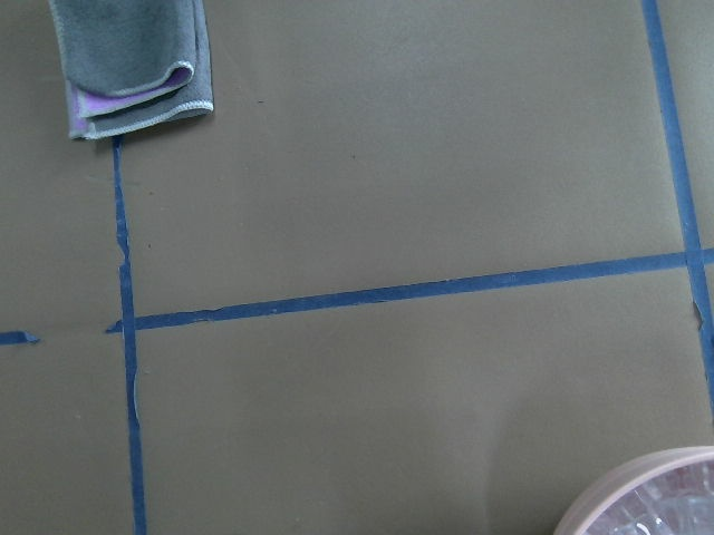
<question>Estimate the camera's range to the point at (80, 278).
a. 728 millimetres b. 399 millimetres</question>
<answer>b</answer>
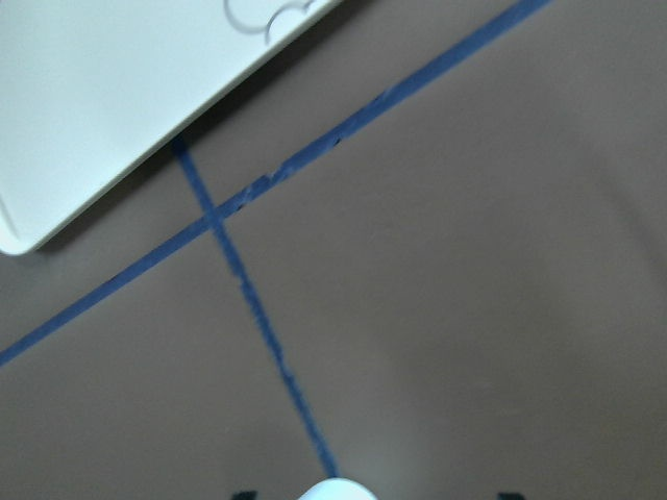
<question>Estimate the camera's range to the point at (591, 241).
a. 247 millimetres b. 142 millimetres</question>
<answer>a</answer>
